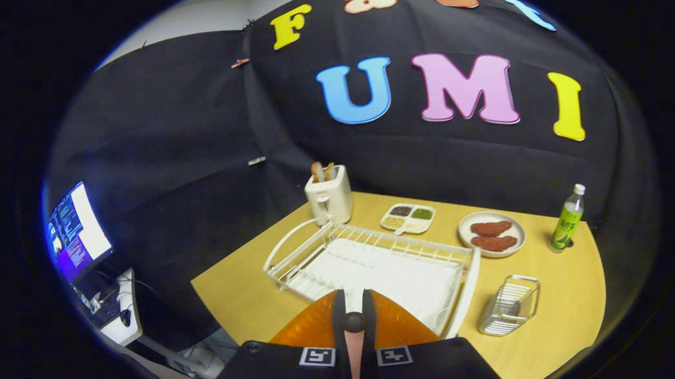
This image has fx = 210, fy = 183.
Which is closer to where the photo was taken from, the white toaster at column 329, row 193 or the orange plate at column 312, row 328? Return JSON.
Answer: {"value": "orange plate"}
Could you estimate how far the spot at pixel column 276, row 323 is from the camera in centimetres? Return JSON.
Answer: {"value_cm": 35.0}
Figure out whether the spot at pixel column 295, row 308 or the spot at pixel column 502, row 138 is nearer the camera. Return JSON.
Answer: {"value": "spot at pixel column 295, row 308"}
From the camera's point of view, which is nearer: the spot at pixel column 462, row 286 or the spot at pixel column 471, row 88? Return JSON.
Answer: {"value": "spot at pixel column 462, row 286"}
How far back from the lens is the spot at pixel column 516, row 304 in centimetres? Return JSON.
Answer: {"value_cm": 22.3}
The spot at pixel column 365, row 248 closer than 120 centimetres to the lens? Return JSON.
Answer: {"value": true}
